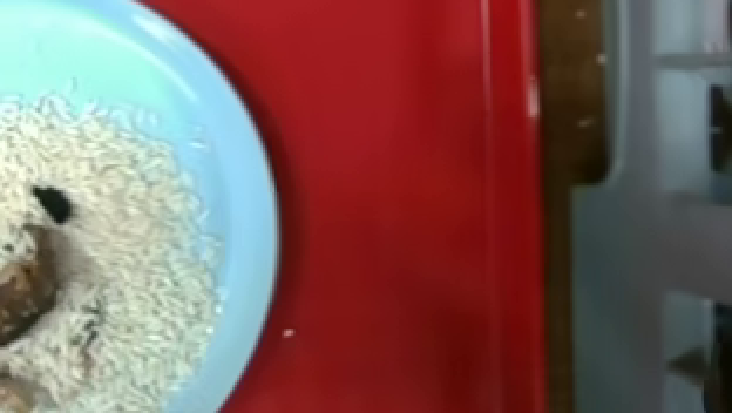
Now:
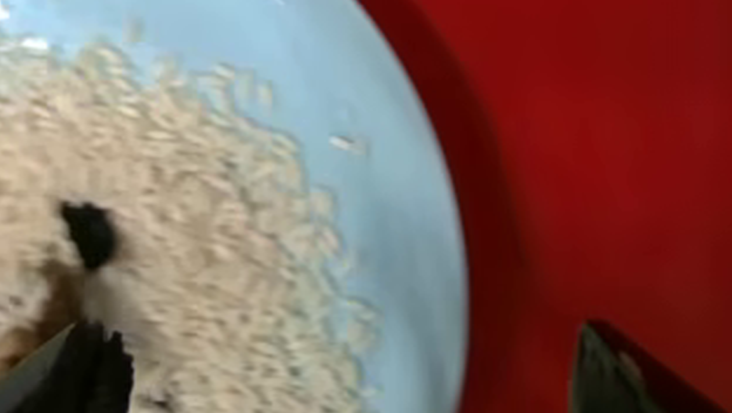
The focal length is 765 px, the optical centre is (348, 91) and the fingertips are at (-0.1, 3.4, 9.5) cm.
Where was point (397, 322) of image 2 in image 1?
[234, 246]
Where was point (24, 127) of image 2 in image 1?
[4, 144]
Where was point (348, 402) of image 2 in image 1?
[208, 297]
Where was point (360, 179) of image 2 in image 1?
[209, 164]
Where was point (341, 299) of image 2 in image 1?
[201, 235]
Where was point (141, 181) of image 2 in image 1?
[83, 172]
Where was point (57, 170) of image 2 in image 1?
[28, 168]
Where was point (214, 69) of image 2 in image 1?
[122, 105]
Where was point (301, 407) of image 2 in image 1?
[180, 303]
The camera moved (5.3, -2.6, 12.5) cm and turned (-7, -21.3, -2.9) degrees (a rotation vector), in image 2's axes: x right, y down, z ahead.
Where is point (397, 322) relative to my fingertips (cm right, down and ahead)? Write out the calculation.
Match in image 1: (234, 246)
Lens distortion: small
Corrected for the turn = (234, 246) rotated by (7, 21.3, 2.9) degrees = (516, 152)
Shift in y = 152 - 322 = -170 px
Pixels from centre = 152 - 91 = 61 px
Depth = (focal length * move down - pixels from centre * move ahead) / shift = (765 * (-2.6) - 61 * 12.5) / (-170) = (-1989 - 762.5) / (-170) = -2751.5 / (-170) = 16.2 cm
Right of the camera = (x - centre x) * depth / focal length = (397 - 348) * 16.2 / 765 = 1.0 cm
Down from the camera = (y - centre y) * depth / focal length = (322 - 91) * 16.2 / 765 = 4.9 cm
Offset = (right, down, depth) - fingertips = (1.0, 4.9, 16.2) - (-0.1, 3.4, 9.5) = (1.1, 1.5, 6.7) cm
Would closing now pinch that exact spot? no
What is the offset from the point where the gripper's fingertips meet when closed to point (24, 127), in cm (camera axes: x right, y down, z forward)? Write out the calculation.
Match in image 1: (4, 144)
Lens distortion: small
Corrected for the turn = (4, 144) rotated by (7, 21.3, 2.9) degrees = (310, 40)
Shift in x = 310 - 24 = 286 px
Pixels from centre = 310 - 348 = -38 px
Depth = (focal length * move right - pixels from centre * move ahead) / shift = (765 * 5.3 - (-38) * 12.5) / 286 = (4054.5 - (-475)) / 286 = 4529.5 / 286 = 15.8 cm
Right of the camera = (x - centre x) * depth / focal length = (24 - 348) * 15.8 / 765 = -6.7 cm
Down from the camera = (y - centre y) * depth / focal length = (127 - 91) * 15.8 / 765 = 0.7 cm
Offset = (right, down, depth) - fingertips = (-6.7, 0.7, 15.8) - (-0.1, 3.4, 9.5) = (-6.6, -2.7, 6.3) cm
Would closing now pinch that exact spot? no
